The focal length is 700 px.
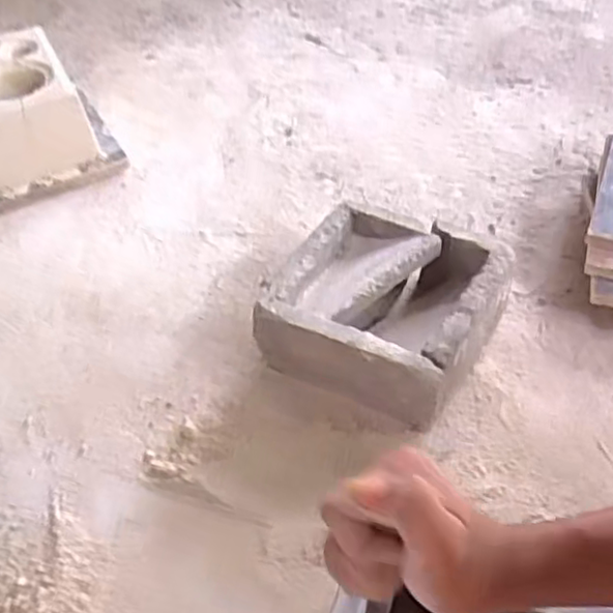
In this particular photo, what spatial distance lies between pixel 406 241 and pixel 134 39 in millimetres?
653

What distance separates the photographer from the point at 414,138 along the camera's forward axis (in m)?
0.993

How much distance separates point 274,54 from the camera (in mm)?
1119

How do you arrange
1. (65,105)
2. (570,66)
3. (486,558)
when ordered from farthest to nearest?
(570,66) → (65,105) → (486,558)

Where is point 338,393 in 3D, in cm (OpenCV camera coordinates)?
(3.4, 9.2, 72.8)

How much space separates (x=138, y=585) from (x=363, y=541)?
1.195 ft

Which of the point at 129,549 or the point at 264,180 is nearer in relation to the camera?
the point at 129,549

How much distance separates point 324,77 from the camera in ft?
3.621

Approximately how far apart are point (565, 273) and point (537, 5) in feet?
2.149

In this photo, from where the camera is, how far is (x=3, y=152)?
0.884 meters

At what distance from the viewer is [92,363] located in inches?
30.29

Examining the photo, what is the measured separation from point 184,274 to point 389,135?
0.358 metres

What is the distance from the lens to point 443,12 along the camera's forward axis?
1.219 meters

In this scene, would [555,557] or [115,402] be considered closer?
[555,557]

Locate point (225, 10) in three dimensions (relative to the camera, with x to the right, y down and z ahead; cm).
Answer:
(-12.4, -47.2, 121.1)

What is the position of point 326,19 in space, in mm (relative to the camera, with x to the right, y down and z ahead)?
(38, -465, 1201)

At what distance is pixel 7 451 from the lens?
2.364ft

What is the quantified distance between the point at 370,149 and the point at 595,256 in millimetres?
359

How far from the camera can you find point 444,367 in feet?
2.123

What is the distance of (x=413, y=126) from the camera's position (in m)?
1.011

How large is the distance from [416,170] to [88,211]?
0.419 m

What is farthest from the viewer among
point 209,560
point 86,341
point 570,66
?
point 570,66
